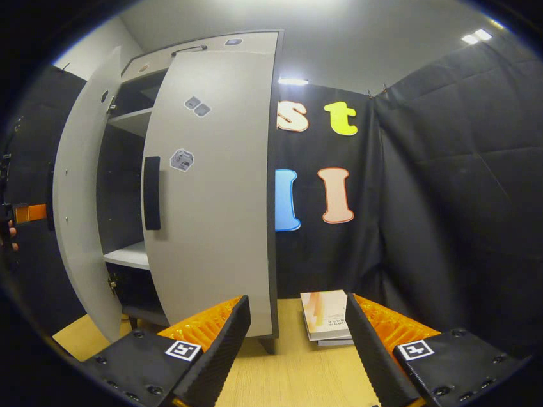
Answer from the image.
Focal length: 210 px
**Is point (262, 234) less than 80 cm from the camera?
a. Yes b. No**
a

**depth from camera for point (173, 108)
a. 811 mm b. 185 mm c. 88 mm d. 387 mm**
d

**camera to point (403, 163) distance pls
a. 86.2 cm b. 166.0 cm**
a

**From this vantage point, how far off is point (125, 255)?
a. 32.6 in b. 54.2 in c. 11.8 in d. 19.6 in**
d

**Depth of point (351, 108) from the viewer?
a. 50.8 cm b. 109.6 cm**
b

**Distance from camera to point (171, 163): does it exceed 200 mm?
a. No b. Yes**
b

